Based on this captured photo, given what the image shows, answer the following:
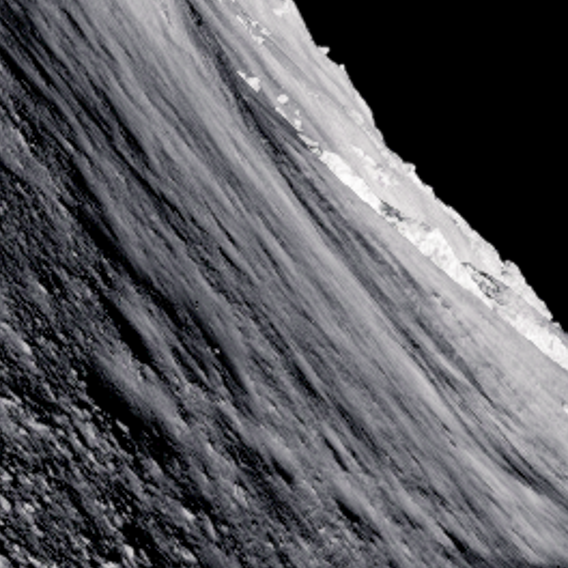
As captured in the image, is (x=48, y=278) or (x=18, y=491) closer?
(x=18, y=491)

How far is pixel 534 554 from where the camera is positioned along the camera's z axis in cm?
1526

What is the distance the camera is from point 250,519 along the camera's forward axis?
568cm

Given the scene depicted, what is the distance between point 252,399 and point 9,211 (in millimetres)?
3446

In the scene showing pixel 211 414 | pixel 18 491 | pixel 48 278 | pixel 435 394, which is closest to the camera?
pixel 18 491

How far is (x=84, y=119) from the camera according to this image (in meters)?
8.57

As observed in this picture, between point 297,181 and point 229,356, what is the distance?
16.6 metres

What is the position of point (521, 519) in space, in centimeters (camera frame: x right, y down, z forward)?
(578, 561, 1639)

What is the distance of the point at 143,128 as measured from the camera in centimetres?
1097

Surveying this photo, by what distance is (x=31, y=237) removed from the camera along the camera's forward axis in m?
5.21

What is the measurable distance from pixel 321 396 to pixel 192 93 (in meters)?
9.66

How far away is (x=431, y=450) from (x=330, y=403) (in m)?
4.62

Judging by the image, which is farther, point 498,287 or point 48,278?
point 498,287

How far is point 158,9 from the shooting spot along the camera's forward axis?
19.0 meters

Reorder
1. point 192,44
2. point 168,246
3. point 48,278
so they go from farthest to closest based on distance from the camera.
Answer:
1. point 192,44
2. point 168,246
3. point 48,278

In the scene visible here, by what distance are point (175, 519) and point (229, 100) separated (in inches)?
705

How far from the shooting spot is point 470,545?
11766mm

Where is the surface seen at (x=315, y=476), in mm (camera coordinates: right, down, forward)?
(402, 2082, 7822)

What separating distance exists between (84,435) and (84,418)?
14 centimetres

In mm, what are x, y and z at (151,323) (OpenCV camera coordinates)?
(-1104, 317, 6348)

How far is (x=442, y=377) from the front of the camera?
22196mm

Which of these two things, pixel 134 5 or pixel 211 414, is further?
pixel 134 5

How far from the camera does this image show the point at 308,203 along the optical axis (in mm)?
22788
